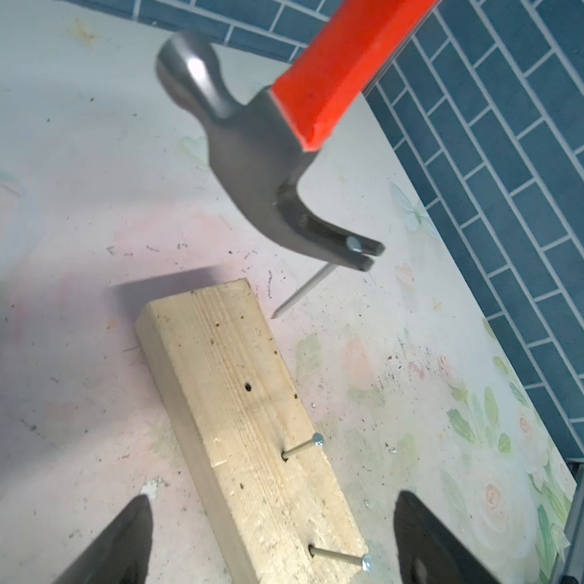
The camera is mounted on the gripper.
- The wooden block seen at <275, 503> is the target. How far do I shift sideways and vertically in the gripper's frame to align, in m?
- 0.002 m right, then 0.098 m down.
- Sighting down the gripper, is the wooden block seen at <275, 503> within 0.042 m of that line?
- No.
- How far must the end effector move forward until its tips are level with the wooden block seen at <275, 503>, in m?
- 0.066 m.
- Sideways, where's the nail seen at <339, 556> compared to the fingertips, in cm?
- 4.2 cm right.
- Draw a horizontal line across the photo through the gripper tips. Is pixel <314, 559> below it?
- Yes.
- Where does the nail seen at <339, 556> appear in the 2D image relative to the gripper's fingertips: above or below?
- Below.
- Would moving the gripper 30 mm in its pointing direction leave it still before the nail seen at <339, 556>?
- Yes.
